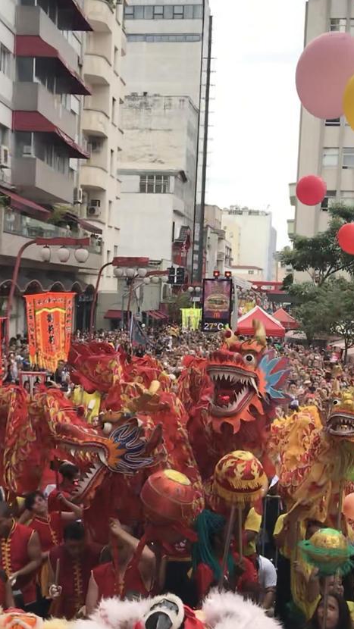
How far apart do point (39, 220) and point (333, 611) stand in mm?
20288

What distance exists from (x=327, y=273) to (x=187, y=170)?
1254 inches

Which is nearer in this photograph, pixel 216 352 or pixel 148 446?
pixel 148 446

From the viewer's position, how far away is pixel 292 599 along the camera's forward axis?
4480 millimetres

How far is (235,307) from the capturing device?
1192 inches

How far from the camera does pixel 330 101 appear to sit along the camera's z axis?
4945 mm

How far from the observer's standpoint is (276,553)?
17.9 feet

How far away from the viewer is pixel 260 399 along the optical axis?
496 centimetres

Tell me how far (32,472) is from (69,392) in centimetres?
424

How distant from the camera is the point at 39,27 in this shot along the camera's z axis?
22.9 meters

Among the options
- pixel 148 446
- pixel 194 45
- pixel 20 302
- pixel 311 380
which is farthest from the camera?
pixel 194 45

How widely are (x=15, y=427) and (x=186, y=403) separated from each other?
1396mm

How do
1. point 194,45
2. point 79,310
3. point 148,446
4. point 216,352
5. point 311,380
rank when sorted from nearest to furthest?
1. point 148,446
2. point 216,352
3. point 311,380
4. point 79,310
5. point 194,45

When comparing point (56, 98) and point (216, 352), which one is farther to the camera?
point (56, 98)

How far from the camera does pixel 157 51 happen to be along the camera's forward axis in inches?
2390

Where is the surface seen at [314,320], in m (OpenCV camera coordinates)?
(3.77, 0.18, 21.50)

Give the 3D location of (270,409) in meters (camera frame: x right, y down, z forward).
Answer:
(0.61, 0.62, 5.10)

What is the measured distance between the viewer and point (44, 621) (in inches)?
87.6

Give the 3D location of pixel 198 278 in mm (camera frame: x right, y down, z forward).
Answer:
(1622, -2716, 59995)

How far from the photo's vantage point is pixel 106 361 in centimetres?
642

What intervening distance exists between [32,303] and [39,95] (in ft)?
48.7

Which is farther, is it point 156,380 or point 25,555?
point 156,380

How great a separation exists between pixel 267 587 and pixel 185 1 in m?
62.0
